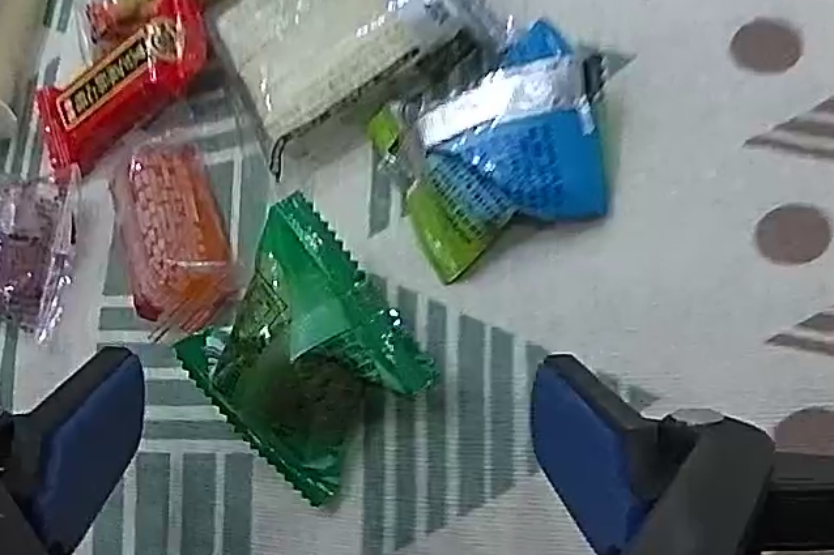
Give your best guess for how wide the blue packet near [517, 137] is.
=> About 42 mm, judging by the image.
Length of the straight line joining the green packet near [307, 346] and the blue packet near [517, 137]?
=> Roughly 65 mm in a straight line.
